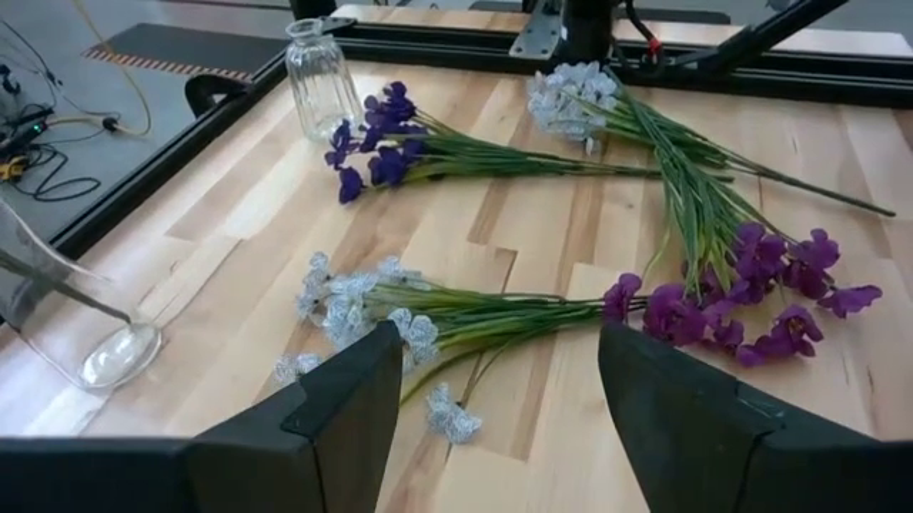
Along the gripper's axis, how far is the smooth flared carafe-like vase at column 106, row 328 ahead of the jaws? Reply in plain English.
The forward distance from the fingertips along the gripper's axis to the smooth flared carafe-like vase at column 106, row 328 is 19.4cm.

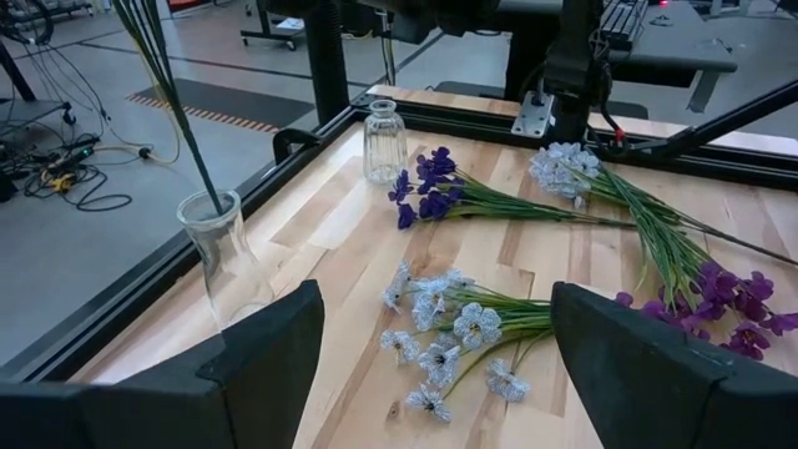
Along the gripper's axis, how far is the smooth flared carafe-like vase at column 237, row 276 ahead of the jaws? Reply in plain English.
The forward distance from the fingertips along the gripper's axis to the smooth flared carafe-like vase at column 237, row 276 is 20.6cm.

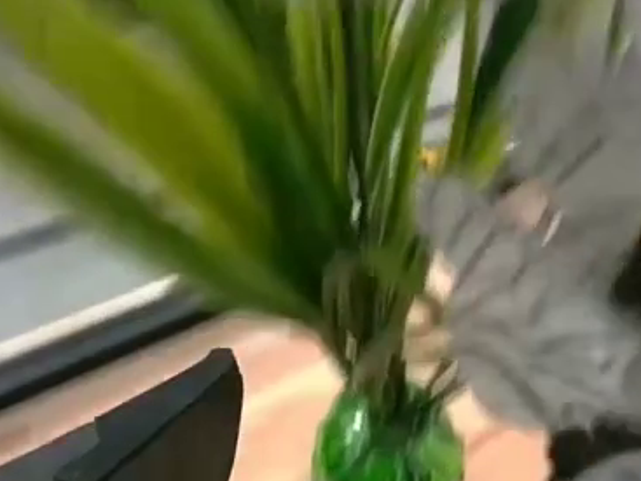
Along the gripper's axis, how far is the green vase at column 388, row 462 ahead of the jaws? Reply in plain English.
The forward distance from the fingertips along the gripper's axis to the green vase at column 388, row 462 is 7.9cm.

